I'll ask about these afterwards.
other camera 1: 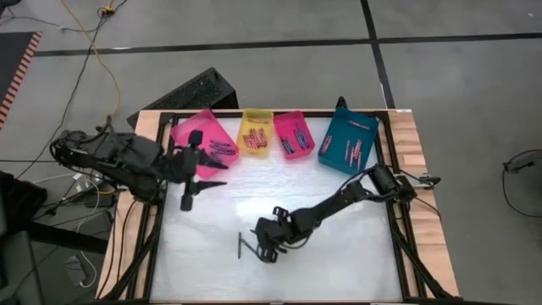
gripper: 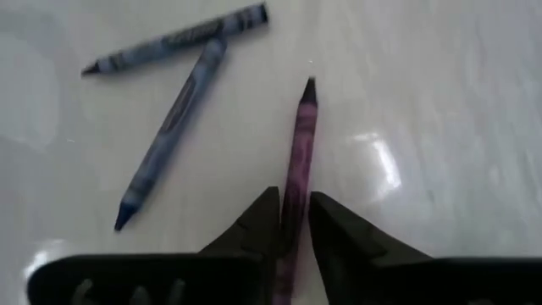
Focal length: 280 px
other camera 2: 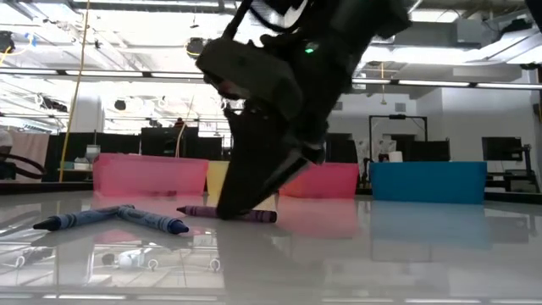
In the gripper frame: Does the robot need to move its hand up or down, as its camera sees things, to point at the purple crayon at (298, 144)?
Up.
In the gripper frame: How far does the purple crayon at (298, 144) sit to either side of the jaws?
0.002m to the left.
